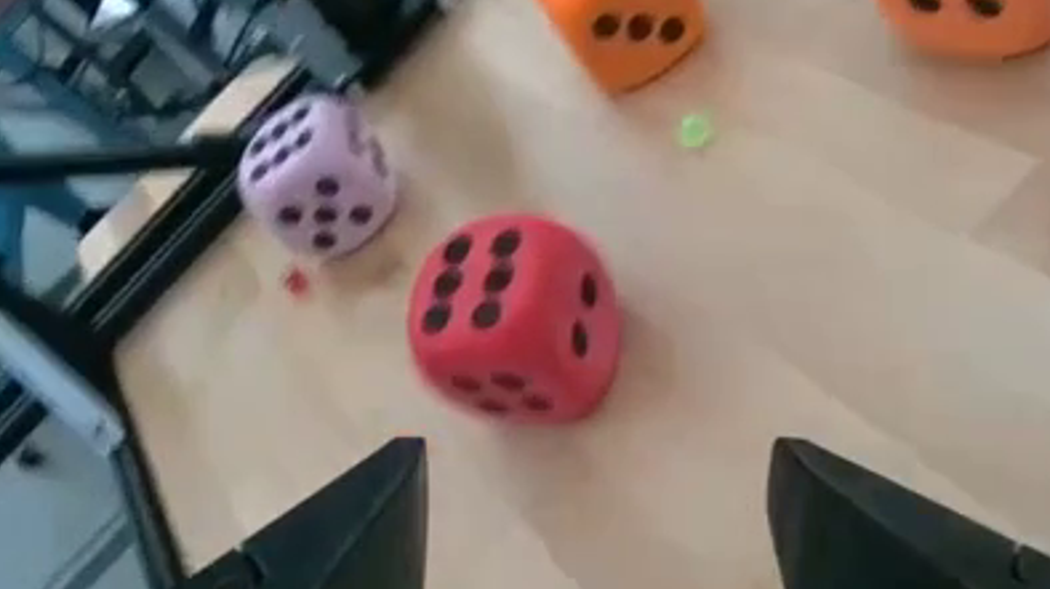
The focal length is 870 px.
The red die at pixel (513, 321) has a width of 10.7 centimetres.
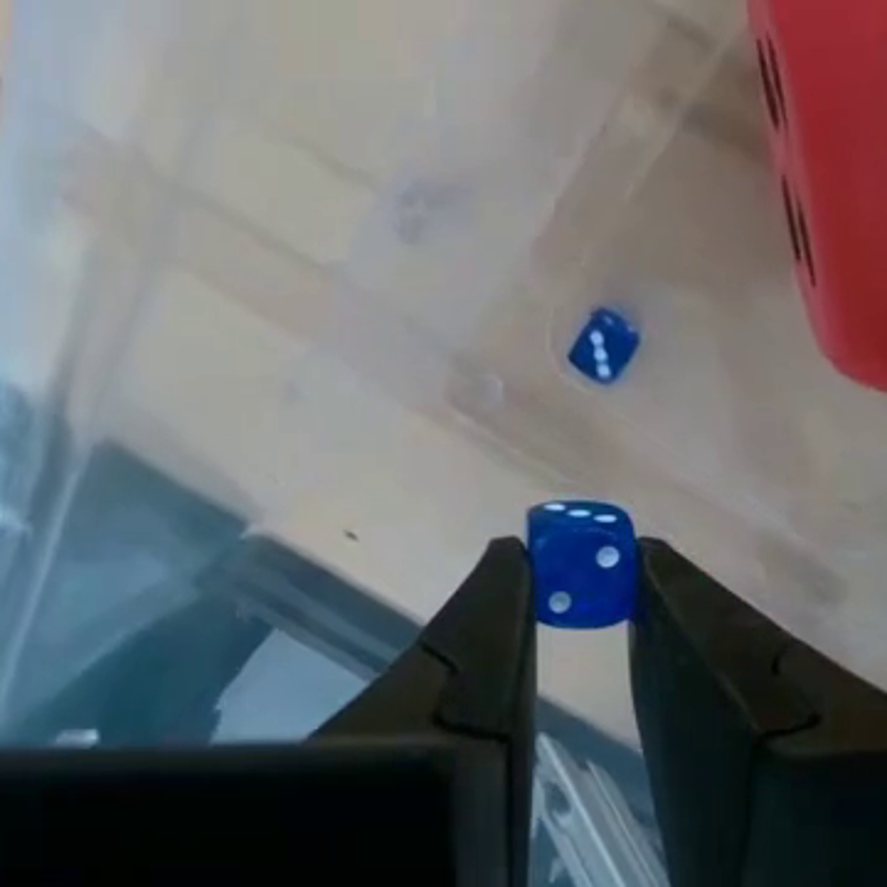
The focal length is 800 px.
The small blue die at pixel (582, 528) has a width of 1.3 centimetres.
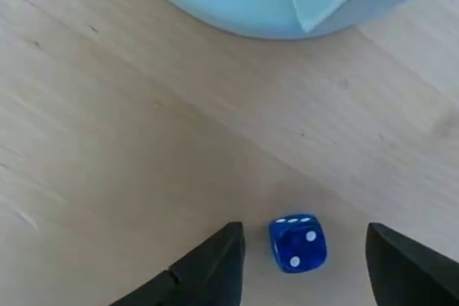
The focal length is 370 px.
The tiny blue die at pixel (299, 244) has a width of 1.6 centimetres.
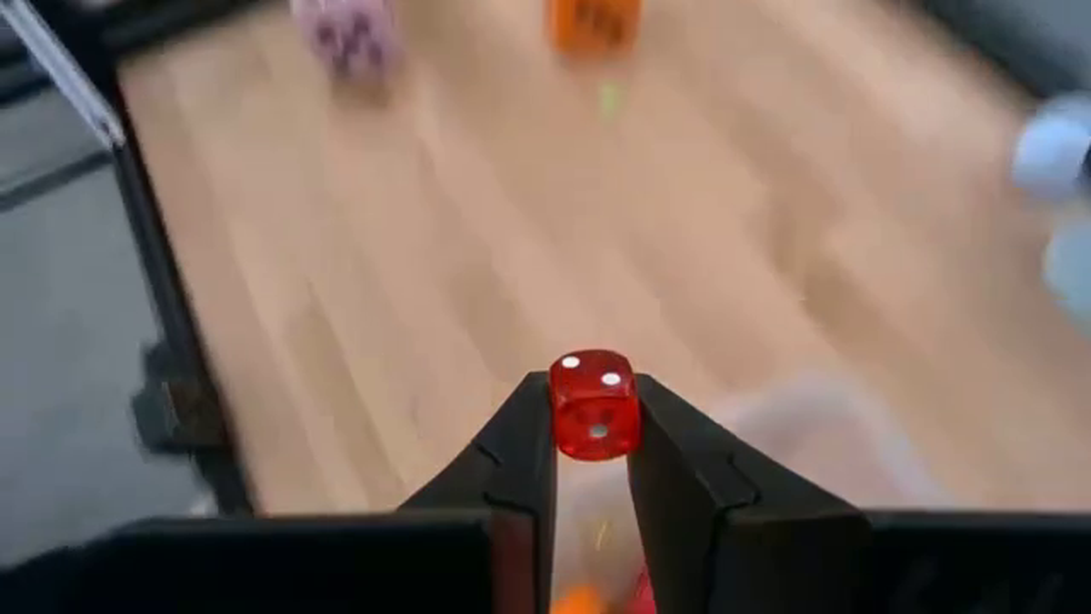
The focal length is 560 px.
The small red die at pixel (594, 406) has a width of 1.4 centimetres.
